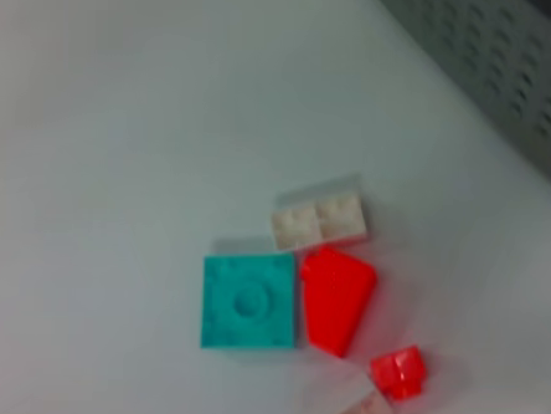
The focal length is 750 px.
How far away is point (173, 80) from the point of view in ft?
0.967

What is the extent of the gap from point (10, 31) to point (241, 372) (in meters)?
0.174

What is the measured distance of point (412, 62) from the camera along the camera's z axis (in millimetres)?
276

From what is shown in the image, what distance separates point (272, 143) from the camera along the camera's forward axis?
278 mm

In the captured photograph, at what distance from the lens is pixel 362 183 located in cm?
26.6

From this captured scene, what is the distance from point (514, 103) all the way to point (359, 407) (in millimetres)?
104

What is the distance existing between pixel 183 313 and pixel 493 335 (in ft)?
0.345

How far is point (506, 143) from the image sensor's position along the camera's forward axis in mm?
258

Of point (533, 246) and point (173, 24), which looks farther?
point (173, 24)

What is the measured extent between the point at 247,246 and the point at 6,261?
0.303 feet

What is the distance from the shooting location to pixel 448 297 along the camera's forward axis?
24.9 centimetres

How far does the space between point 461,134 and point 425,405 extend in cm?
9.3

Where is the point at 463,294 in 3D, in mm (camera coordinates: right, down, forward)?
(62, 29, 248)

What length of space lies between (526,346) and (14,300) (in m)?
0.180

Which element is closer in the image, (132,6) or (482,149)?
(482,149)

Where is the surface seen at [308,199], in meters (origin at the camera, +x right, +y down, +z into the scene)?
(0.012, -0.003, 0.269)

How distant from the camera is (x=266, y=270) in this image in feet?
0.835

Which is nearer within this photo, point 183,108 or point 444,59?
point 444,59

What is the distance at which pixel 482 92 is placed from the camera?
0.787ft

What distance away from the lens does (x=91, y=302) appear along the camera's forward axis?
0.898 feet

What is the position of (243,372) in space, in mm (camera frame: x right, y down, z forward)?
(-11, 56, 255)
